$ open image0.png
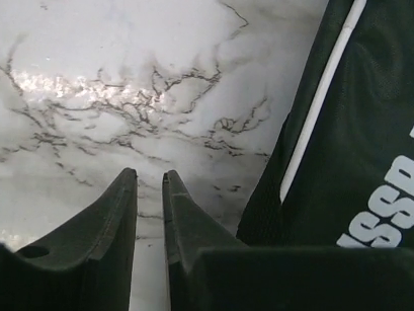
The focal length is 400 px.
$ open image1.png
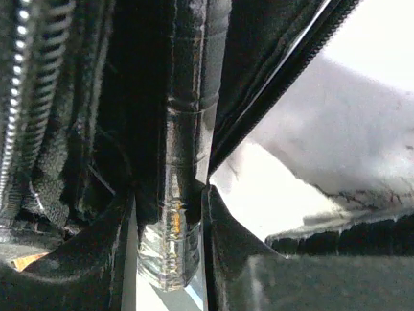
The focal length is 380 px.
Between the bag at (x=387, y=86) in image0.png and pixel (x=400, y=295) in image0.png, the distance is 116 millimeters.
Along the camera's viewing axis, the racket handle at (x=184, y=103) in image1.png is 109 millimeters out.
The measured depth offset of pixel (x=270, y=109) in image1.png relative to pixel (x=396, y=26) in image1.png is 37 millimeters.
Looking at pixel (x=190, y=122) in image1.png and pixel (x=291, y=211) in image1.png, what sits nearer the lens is pixel (x=190, y=122) in image1.png.
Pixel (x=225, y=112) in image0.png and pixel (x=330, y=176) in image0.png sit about 59 millimeters from each other.
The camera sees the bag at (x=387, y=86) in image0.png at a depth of 136 millimeters.
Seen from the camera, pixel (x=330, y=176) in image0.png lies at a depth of 139 millimeters.
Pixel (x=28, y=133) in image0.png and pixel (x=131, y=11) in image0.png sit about 72 millimeters from each other.
